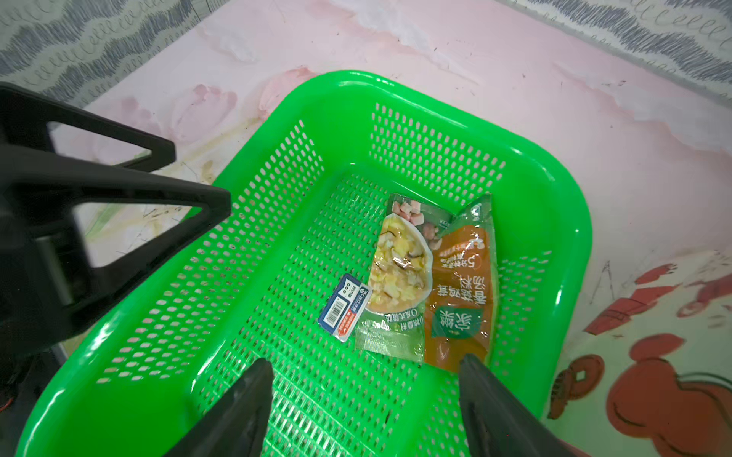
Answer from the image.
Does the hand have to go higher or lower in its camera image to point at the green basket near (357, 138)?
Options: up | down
up
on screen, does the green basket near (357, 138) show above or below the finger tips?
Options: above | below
above
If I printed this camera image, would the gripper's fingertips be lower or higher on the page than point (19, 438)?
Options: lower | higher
higher
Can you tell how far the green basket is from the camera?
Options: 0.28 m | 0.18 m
0.28 m
